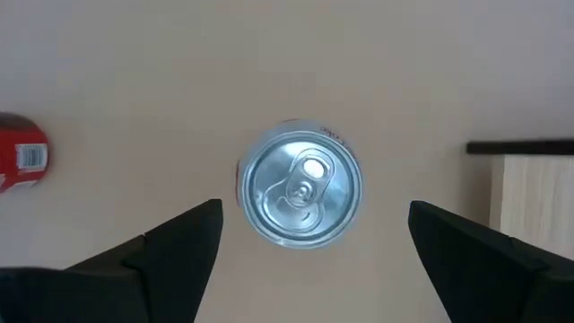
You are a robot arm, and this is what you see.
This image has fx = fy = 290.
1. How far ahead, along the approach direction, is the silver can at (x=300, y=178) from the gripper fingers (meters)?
~0.023 meters
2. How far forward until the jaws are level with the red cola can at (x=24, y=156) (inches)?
~4.0 inches
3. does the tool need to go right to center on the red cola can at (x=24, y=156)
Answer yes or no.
no
